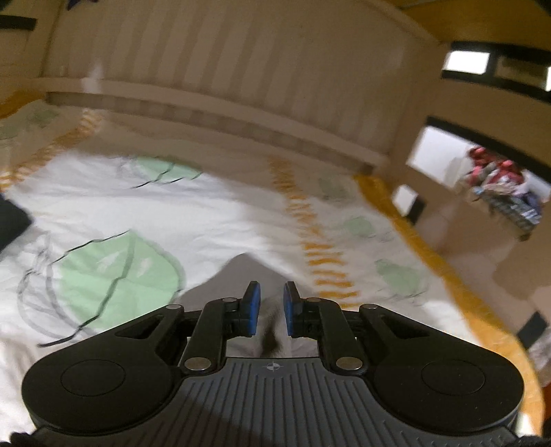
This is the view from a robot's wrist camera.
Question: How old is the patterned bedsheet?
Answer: I can't tell the bedsheet's age from the photo.

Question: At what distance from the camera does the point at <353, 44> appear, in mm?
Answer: 871 mm

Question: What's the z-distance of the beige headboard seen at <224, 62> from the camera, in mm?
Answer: 860 mm

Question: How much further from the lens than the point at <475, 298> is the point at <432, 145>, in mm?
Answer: 648 mm

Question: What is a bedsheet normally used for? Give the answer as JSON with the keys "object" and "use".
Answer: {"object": "bedsheet", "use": "covering a mattress"}

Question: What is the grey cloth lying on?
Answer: On the patterned bedsheet

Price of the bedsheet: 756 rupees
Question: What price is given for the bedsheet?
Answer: 756 rupees

